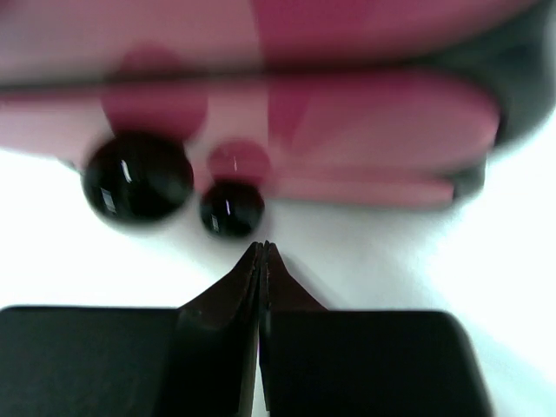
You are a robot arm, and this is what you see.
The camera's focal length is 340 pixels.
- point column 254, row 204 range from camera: 143 mm.
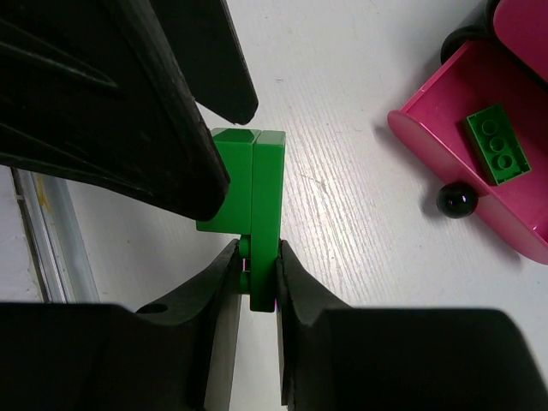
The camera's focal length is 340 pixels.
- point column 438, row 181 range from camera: 298 mm.
